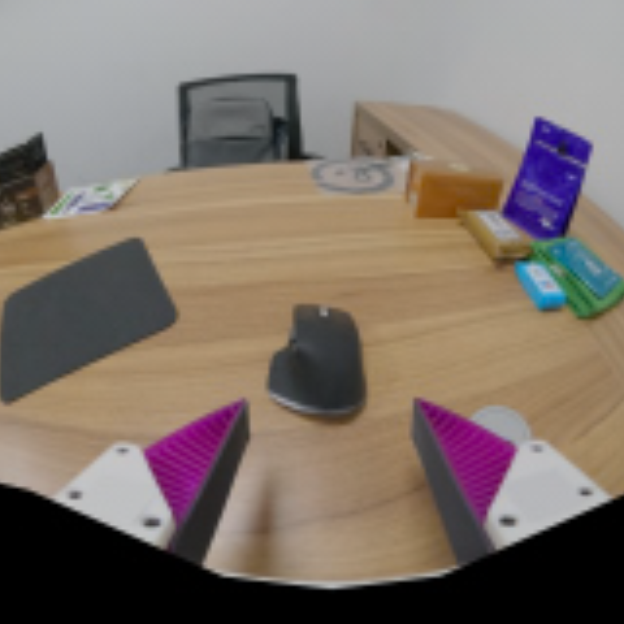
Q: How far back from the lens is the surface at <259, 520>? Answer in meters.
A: ~0.206 m
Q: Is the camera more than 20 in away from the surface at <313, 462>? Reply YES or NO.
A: NO
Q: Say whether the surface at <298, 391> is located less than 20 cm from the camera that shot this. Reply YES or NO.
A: NO
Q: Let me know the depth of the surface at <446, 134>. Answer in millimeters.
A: ~921 mm
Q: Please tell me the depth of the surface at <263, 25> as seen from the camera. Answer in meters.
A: ~1.178 m
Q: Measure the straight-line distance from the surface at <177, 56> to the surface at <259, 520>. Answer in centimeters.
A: ~182.5 cm
